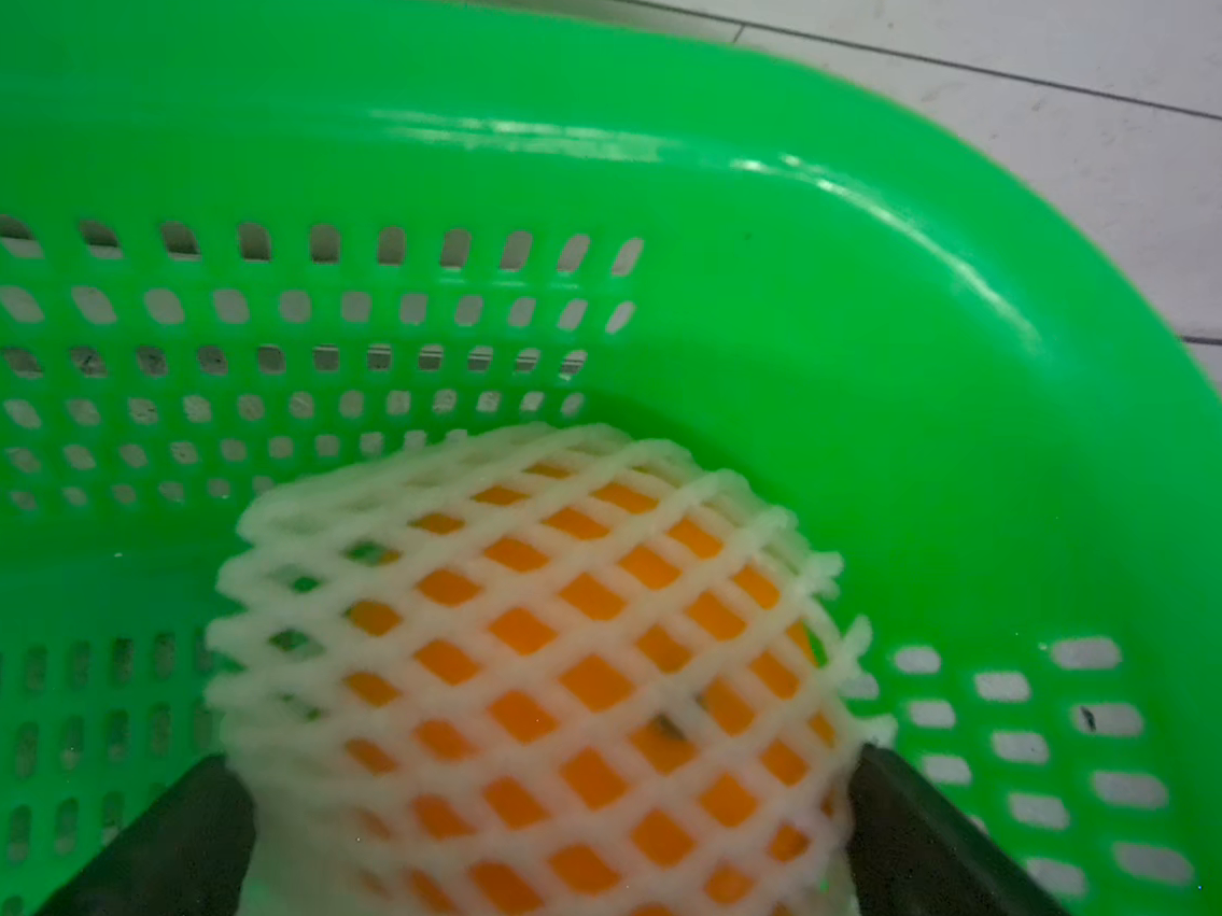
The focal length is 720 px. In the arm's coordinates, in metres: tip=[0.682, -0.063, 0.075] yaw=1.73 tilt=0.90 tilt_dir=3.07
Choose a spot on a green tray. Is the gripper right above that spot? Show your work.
Green tray: at (942, 315)
Going straight down, the gripper lands at: (554, 770)
Gap right in the image ~ 0.039 m
Gap up in the image ~ 0.048 m
Image right, in the arm's axes = (cos(yaw), sin(yaw)) = (cos(1.73), sin(1.73)) = (-0.159, 0.987)
Image up, in the arm's axes = (-sin(yaw), cos(yaw)) = (-0.987, -0.159)
Move = gap right * image right + gap up * image up = 0.039 * (-0.159, 0.987) + 0.048 * (-0.987, -0.159) = (-0.054, 0.031) m
Goal = tip + move = (0.682, -0.063) + (-0.054, 0.031) = (0.628, -0.032) m
Distance to move = sqrt((-0.054)**2 + 0.031**2) = 0.062 m
Lined up (within 0.02 m)? 0.062 >= 0.02, so no
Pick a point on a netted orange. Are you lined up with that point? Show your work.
Netted orange: at (521, 630)
Going straight down, the gripper lands at: (554, 770)
Gap right in the image ~ -0.009 m
Gap up in the image ~ 0.016 m
Image right, in the arm's axes = (cos(yaw), sin(yaw)) = (cos(1.73), sin(1.73)) = (-0.159, 0.987)
Image up, in the arm's axes = (-sin(yaw), cos(yaw)) = (-0.987, -0.159)
Move = gap right * image right + gap up * image up = -0.009 * (-0.159, 0.987) + 0.016 * (-0.987, -0.159) = (-0.014, -0.011) m
Goal = tip + move = (0.682, -0.063) + (-0.014, -0.011) = (0.668, -0.074) m
Distance to move = sqrt((-0.014)**2 + (-0.011)**2) = 0.018 m
Lined up (within 0.02 m)? 0.018 < 0.02, so yes
